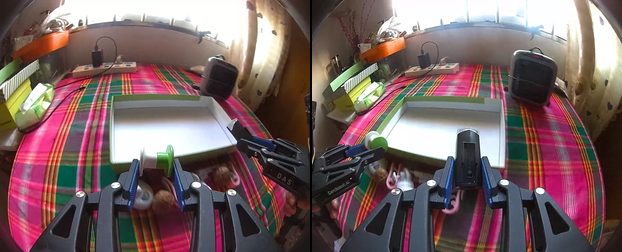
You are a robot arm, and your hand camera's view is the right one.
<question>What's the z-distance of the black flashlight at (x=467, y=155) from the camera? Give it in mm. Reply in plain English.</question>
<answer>Depth: 113 millimetres.</answer>
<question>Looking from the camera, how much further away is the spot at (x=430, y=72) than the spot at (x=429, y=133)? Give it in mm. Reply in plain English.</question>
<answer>Something like 215 millimetres.</answer>
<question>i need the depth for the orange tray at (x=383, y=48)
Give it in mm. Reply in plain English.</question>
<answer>About 355 millimetres from the camera.</answer>
